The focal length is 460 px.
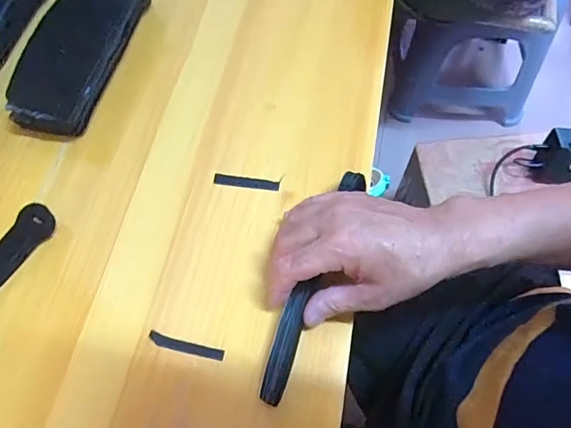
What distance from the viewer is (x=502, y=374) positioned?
311mm

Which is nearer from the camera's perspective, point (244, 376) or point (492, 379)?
point (492, 379)

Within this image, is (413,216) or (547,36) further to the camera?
(547,36)

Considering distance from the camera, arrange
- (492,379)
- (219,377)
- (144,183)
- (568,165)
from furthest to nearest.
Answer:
(568,165) → (144,183) → (219,377) → (492,379)

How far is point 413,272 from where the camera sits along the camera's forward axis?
12.34 inches

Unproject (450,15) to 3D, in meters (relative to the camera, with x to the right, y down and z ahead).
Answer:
(0.267, -0.321, 0.742)

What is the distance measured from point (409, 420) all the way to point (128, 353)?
9.71 inches

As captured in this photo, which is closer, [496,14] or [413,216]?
[413,216]

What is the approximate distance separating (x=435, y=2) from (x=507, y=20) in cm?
15.1

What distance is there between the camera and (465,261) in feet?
1.036

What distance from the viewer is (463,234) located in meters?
0.319

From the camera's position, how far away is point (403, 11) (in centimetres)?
74.1

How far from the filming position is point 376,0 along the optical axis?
0.533 m

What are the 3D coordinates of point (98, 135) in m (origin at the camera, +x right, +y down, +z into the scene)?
(-0.189, -0.079, 0.462)

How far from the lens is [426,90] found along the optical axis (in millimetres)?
1012

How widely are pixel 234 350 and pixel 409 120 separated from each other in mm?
838

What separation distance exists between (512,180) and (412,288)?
1.690 ft

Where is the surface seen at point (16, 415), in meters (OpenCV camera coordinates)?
(-0.201, 0.151, 0.344)

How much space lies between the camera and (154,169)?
46.5cm

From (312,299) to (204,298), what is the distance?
0.093 m

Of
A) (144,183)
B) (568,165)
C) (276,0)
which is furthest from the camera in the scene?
(568,165)

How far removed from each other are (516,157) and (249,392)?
0.583 meters

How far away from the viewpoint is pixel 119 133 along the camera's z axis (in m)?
0.475
